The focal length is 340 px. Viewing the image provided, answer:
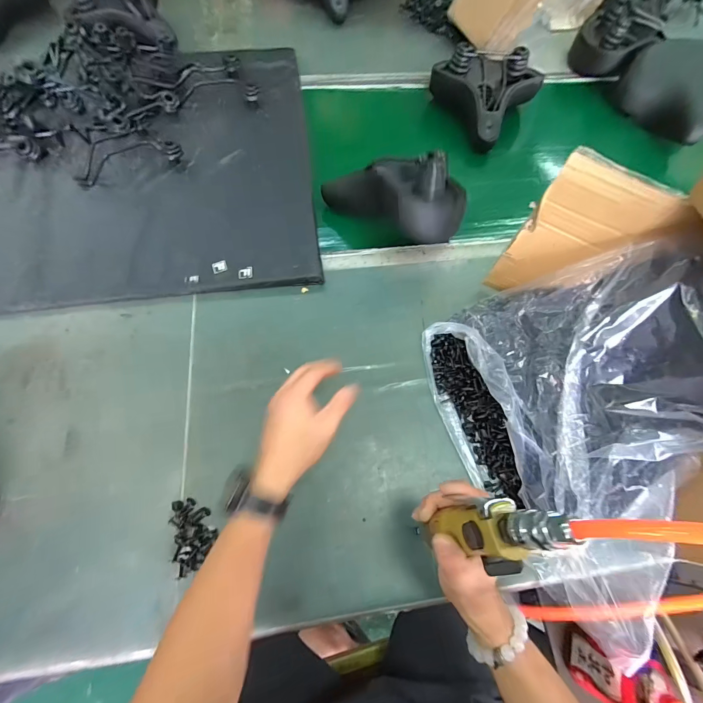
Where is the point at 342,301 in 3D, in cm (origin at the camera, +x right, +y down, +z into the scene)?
(-1.6, -8.5, 57.4)

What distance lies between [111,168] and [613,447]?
937mm

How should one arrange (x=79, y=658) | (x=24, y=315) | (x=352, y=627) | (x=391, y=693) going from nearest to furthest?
(x=79, y=658) → (x=391, y=693) → (x=24, y=315) → (x=352, y=627)

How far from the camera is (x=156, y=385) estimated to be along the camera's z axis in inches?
19.69

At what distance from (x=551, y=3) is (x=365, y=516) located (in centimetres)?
139.9

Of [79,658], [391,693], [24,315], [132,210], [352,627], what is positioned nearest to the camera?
[79,658]

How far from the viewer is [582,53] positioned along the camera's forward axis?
855mm

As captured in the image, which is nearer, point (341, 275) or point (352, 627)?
point (341, 275)

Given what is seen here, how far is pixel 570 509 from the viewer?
0.40 metres

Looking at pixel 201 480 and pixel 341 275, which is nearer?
pixel 201 480

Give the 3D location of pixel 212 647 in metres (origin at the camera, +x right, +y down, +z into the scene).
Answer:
(-0.114, 0.242, 0.274)

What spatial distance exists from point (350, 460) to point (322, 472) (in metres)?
0.04

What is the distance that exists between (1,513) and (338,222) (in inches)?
26.50

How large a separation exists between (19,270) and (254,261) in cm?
38.3

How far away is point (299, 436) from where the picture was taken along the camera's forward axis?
1.109 feet

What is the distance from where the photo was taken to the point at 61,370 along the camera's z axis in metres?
0.50

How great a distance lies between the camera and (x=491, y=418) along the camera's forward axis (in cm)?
48.2

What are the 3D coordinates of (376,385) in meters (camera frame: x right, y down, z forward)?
(0.038, 0.052, 0.512)

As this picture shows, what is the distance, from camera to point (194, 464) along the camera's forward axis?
18.19 inches

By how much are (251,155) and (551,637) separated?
1137mm

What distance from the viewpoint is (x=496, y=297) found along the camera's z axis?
539 mm

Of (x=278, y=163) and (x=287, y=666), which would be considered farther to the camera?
(x=278, y=163)

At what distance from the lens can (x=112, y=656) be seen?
0.38 m
